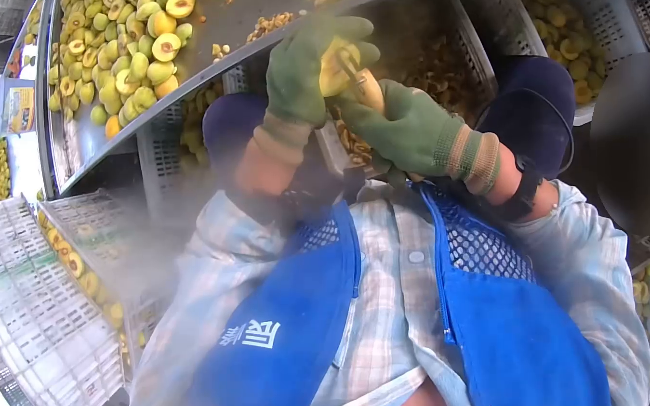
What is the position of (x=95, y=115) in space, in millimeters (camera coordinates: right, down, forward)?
(-591, -208, 561)

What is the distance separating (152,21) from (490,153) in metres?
0.618

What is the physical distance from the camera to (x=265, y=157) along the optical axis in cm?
26.9

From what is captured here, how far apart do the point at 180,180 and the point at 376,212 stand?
75.4 cm

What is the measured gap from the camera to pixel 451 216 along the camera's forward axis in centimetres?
22.7

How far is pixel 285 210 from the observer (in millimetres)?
316

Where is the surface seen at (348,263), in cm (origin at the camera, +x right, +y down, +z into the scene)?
(1.7, 4.6, 22.1)

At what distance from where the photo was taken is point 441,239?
192mm

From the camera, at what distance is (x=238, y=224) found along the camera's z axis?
27.8cm

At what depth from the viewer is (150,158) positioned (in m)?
0.753

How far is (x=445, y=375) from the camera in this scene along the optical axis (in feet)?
0.408

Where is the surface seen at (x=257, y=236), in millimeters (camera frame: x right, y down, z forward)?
(-66, 33, 287)

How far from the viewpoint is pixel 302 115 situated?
0.249 metres

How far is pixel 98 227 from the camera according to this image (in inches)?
25.70

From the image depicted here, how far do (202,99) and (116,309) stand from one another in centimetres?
63.4

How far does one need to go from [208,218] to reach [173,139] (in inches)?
26.51
